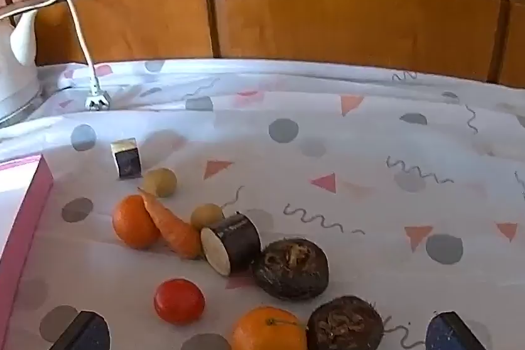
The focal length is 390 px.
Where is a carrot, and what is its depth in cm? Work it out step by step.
Pixel: (182, 238)
Edges: (142, 198), (200, 255)
Size in pixels = sqrt((200 - 142)**2 + (255 - 198)**2) = 81 px
Physical size ~ 5.7 cm
Distance = focal length * physical size / size in pixels = 390 * 5.7 / 81 = 27.4 cm
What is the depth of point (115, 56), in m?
0.537
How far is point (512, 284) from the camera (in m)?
0.237
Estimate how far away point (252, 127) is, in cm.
39.6
